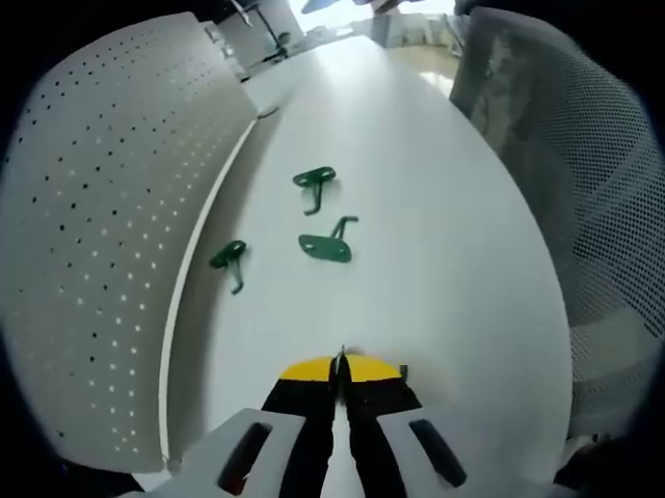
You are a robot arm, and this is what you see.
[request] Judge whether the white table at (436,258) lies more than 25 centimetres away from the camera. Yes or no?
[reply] No.
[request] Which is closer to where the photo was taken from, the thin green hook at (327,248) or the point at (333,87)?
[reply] The thin green hook at (327,248).
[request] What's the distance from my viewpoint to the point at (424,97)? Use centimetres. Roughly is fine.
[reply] 26 centimetres.
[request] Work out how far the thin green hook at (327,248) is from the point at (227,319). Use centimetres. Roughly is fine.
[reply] 12 centimetres.
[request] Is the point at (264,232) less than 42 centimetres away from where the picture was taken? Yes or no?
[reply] Yes.
